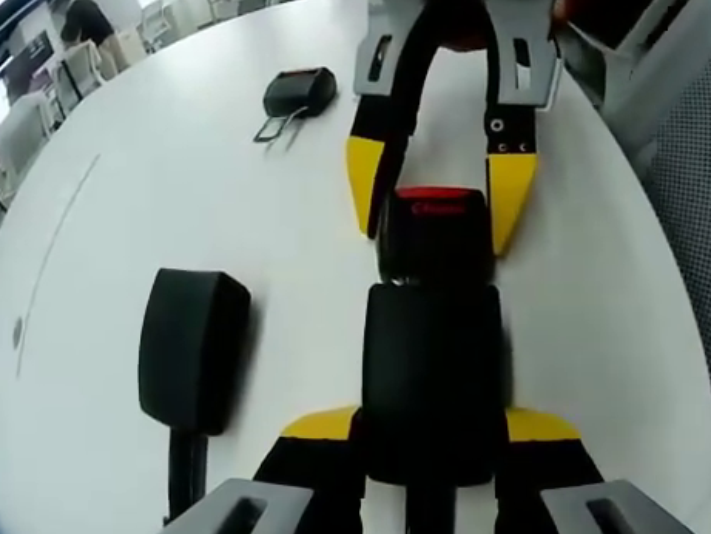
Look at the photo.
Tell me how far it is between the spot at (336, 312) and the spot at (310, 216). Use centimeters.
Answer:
about 6.0 centimeters
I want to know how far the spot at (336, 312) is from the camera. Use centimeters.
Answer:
about 15.1 centimeters
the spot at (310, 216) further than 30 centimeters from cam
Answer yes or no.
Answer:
no
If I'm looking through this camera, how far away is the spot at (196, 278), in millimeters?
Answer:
about 141 millimeters
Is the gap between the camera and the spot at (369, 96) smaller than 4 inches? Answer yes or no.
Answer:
no
